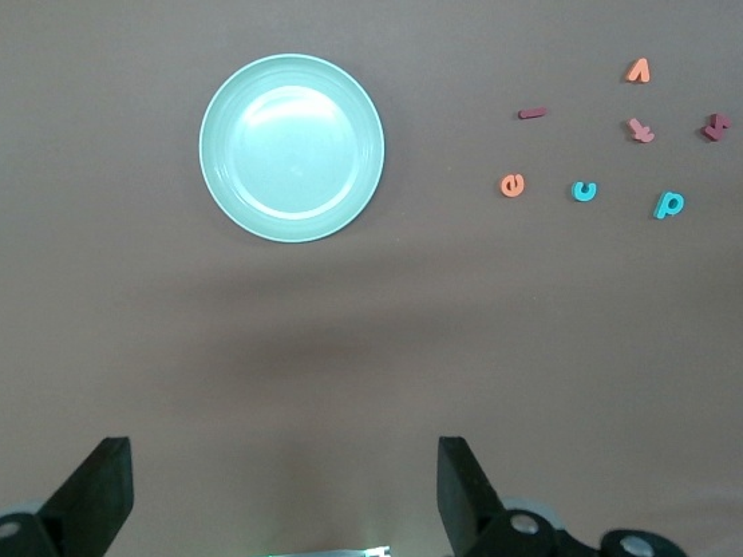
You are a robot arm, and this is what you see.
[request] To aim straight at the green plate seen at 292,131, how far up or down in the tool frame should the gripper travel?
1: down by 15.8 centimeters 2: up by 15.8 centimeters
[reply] 2
